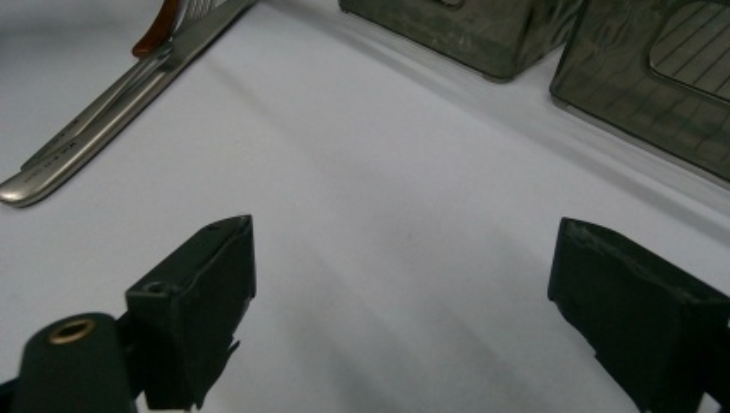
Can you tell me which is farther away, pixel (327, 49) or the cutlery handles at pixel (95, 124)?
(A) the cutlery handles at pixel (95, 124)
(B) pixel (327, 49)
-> B
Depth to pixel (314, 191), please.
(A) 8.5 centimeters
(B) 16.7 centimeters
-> B
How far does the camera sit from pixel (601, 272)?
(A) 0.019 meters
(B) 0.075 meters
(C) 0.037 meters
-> B
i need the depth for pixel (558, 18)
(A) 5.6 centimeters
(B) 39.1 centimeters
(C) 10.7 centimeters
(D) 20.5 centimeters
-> D
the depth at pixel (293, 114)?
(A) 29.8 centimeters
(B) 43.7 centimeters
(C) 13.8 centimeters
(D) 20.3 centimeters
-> D
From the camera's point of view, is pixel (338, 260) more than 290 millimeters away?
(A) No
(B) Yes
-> A
